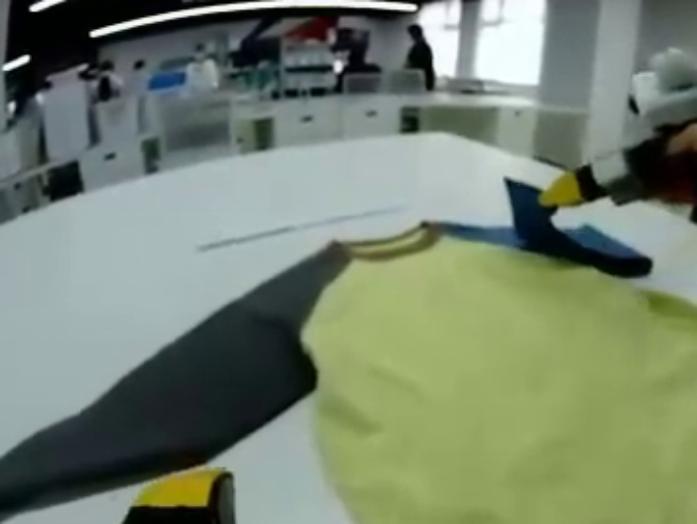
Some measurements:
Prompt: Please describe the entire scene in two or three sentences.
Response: A long-sleeved shirt with a yellow-green body, one dark grey sleeve and one blue sleeve is spread on a white table. A gripper with a yellow tip is at the blue sleeve, and another yellow and black tip is visible at the bottom edge. The background is a blurry indoor workspace with white counters, bright windows, ceiling lights and a dark-clothed figure.

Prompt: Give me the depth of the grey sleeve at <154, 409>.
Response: 258 millimetres.

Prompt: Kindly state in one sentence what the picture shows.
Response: The picture shows a yellow-green shirt with a grey sleeve and a blue sleeve being handled by a robotic gripper on a white table in a large indoor workspace.

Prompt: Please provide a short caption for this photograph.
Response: A yellow-tipped gripper holds the blue sleeve of a multicoloured shirt on a white table.

